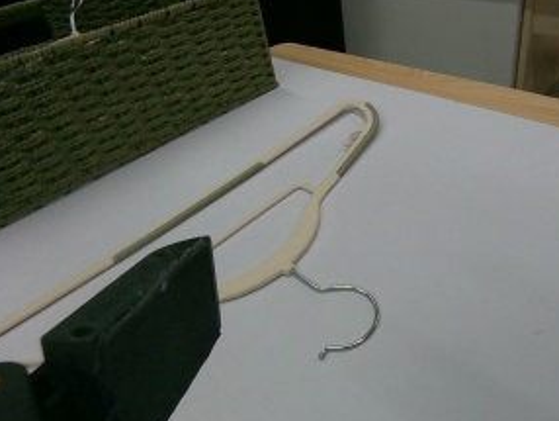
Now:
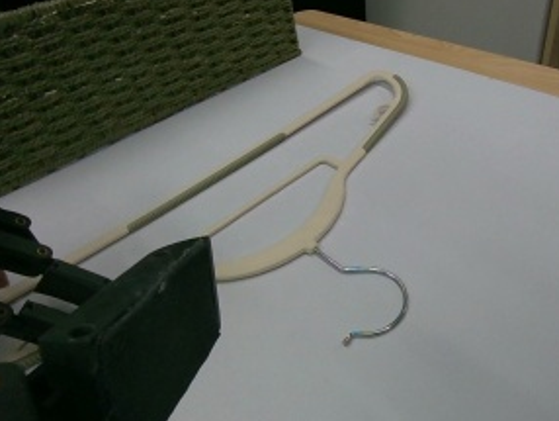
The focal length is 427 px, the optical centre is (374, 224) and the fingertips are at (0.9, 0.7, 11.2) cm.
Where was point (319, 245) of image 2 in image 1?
[296, 267]
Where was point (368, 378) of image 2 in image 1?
[343, 389]
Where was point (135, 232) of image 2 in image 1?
[120, 262]
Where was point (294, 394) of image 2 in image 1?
[273, 408]
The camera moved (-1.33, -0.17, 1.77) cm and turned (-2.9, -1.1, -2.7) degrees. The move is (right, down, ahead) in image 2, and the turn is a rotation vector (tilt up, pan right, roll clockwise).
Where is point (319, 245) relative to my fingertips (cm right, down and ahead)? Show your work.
In image 1: (296, 267)
Lens distortion: small
Without the rotation = (296, 267) rotated by (2.9, 1.1, 2.7) degrees = (303, 242)
Disparity in x = 303 − 319 = -16 px
Pixels from centre = 303 − 374 = -71 px
Depth = (focal length × move right − pixels from centre × move ahead) / disparity = (427 × (-1.33) − (-71) × 1.77) / (-16) = (-567.91 − (-125.67)) / (-16) = -442.24 / (-16) = 27.6 cm
Right of the camera = (x − centre x) × depth / focal length = (319 − 374) × 27.6 / 427 = -3.6 cm
Down from the camera = (y − centre y) × depth / focal length = (245 − 224) × 27.6 / 427 = 1.4 cm
From the fingertips = (right, down, depth) − fingertips = (-3.6, 1.4, 27.6) − (0.9, 0.7, 11.2) = (-4.5, 0.7, 16.4) cm
Would closing now pinch that exact spot? no
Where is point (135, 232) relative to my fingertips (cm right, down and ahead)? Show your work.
In image 1: (120, 262)
Lens distortion: small
Without the rotation = (120, 262) rotated by (2.9, 1.1, 2.7) degrees = (131, 228)
Disparity in x = 131 − 135 = -4 px, too small to triangulate
Depth by eye ≈ 30.7 cm
Right of the camera = (x − centre x) × depth / focal length = (135 − 374) × 30.7 / 427 = -17.2 cm
Down from the camera = (y − centre y) × depth / focal length = (232 − 224) × 30.7 / 427 = 0.6 cm
From the fingertips = (right, down, depth) − fingertips = (-17.2, 0.6, 30.7) − (0.9, 0.7, 11.2) = (-18.1, -0.1, 19.5) cm
Would closing now pinch that exact spot? no
